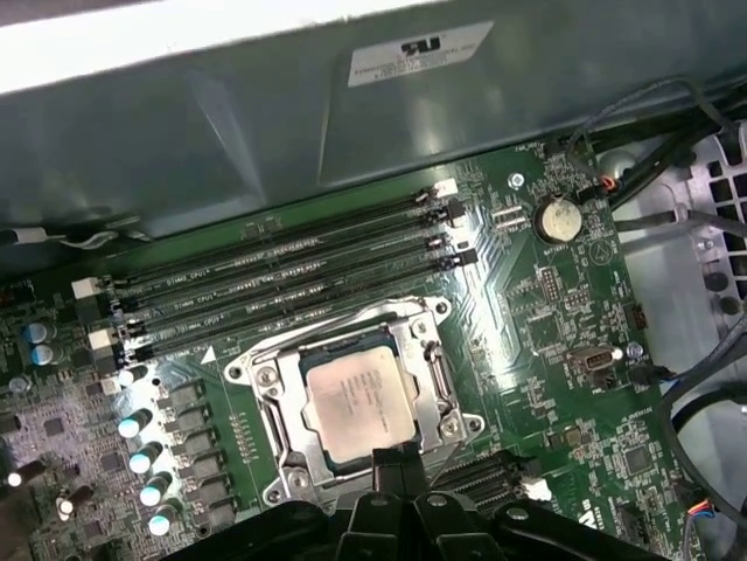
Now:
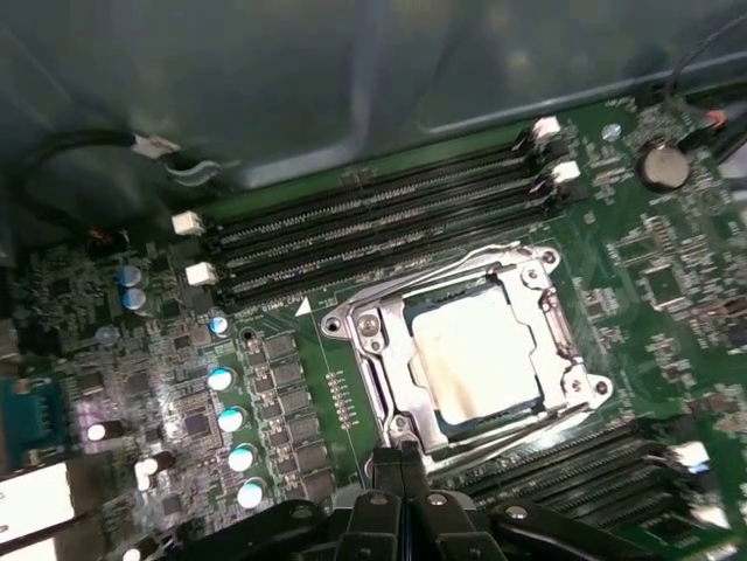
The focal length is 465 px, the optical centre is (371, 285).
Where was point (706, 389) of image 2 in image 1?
[567, 424]
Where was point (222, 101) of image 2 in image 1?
[101, 202]
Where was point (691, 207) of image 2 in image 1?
[580, 257]
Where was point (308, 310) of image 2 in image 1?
[213, 358]
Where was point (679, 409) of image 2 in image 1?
[541, 442]
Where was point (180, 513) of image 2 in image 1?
[100, 536]
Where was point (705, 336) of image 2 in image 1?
[574, 377]
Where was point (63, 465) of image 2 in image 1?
out of view
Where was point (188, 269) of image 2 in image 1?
[91, 334]
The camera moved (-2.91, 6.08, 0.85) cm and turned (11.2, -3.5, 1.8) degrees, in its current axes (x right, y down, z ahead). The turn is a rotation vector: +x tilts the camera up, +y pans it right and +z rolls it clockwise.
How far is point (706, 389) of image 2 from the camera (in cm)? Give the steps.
Same point in image 1: (567, 424)
Lens distortion: small
Without the rotation = (567, 424) rotated by (-11.2, 3.5, -1.8) degrees = (626, 529)
Disparity in y = 529 - 389 = 140 px
Pixels from centre = 529 - 285 = 244 px
Depth = (focal length · move down - pixels from centre · move ahead) / disparity = (465 · 6.08 - 244 · 0.85) / 140 = (2827.2 - 207.4) / 140 = 2619.8 / 140 = 18.7 cm
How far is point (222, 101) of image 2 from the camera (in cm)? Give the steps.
Same point in image 1: (101, 202)
Lens distortion: small
Without the rotation = (101, 202) rotated by (-11.2, 3.5, -1.8) degrees = (140, 303)
Disparity in y = 303 - 101 = 202 px
Pixels from centre = 303 - 285 = 18 px
Depth = (focal length · move down - pixels from centre · move ahead) / disparity = (465 · 6.08 - 18 · 0.85) / 202 = (2827.2 - 15.3) / 202 = 2811.9 / 202 = 13.9 cm
